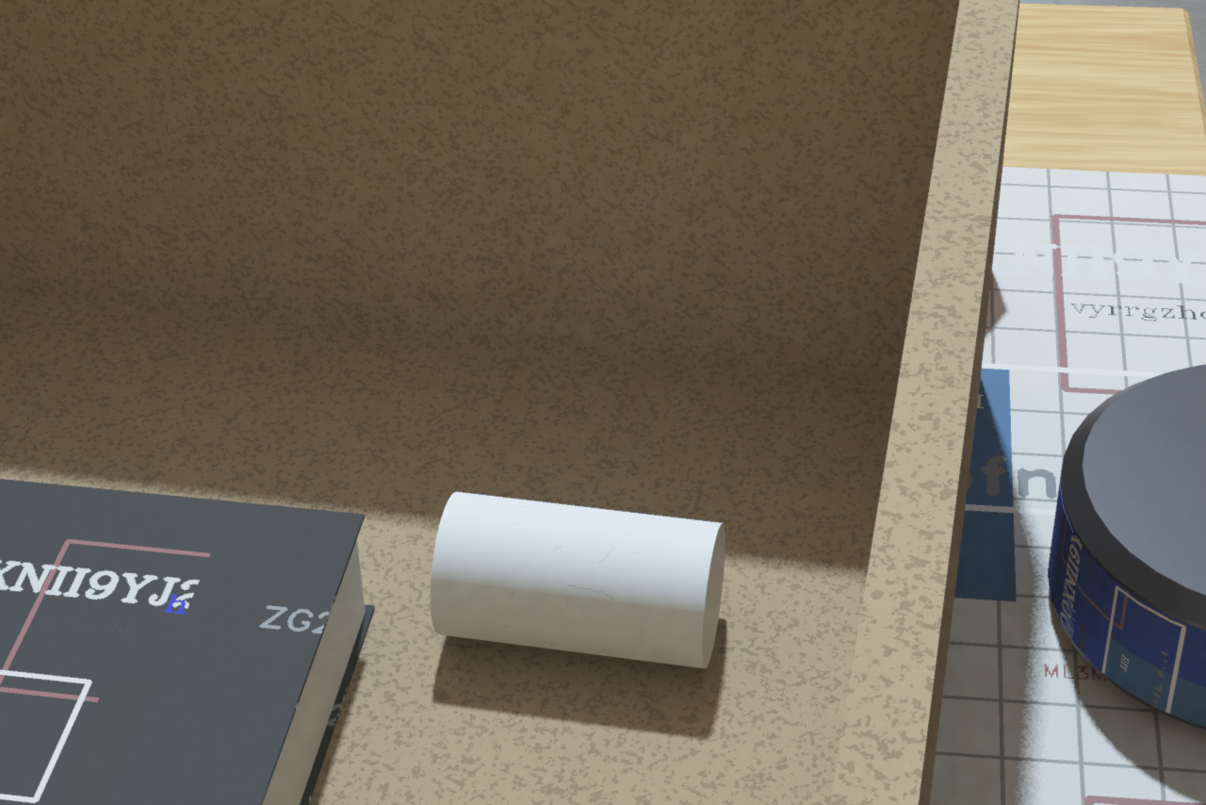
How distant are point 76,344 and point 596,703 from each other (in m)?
0.17

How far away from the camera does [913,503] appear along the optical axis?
1.151 ft

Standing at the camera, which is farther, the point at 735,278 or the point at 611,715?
the point at 735,278

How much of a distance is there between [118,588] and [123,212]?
12.9 cm

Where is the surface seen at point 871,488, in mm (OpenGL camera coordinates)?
(60, -19, -529)

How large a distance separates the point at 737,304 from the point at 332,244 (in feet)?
0.32

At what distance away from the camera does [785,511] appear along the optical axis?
0.52m

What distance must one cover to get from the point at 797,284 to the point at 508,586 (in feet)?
0.37

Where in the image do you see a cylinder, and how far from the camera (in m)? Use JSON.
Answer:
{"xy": [578, 579], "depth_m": 0.472}

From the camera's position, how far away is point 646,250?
0.55 metres

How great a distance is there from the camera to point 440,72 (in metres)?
0.53

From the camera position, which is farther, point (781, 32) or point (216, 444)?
point (216, 444)

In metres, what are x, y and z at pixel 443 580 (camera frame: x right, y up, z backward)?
(-0.032, -0.036, -0.477)

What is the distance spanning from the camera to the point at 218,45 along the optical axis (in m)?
0.53

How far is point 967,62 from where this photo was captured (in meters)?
0.45

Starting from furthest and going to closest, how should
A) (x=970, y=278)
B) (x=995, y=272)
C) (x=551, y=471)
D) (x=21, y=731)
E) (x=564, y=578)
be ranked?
1. (x=995, y=272)
2. (x=551, y=471)
3. (x=564, y=578)
4. (x=21, y=731)
5. (x=970, y=278)

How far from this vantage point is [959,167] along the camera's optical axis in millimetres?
418

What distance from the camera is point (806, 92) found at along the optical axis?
1.673ft
